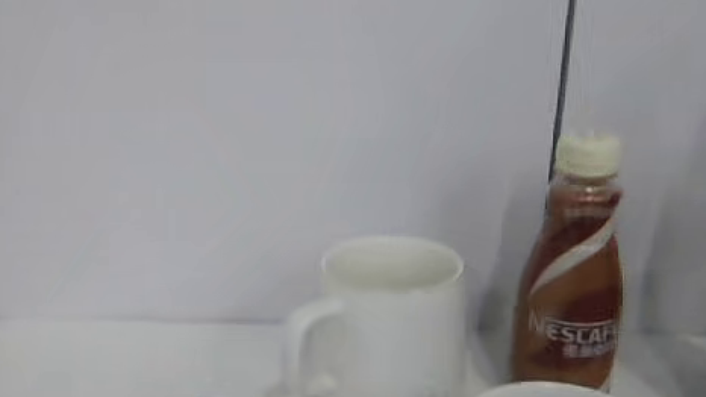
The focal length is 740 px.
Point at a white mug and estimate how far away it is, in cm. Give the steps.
Position in the image: (374, 350)
Edge pixels: (285, 334), (465, 334)
Size in pixels = 465 - 285 = 180 px
True size ≈ 10.6 cm
Depth = focal length * true size / size in pixels = 740 * 10.6 / 180 = 43.6 cm
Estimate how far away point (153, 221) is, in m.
0.52
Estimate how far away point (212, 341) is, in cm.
52.2
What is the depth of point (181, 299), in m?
0.54
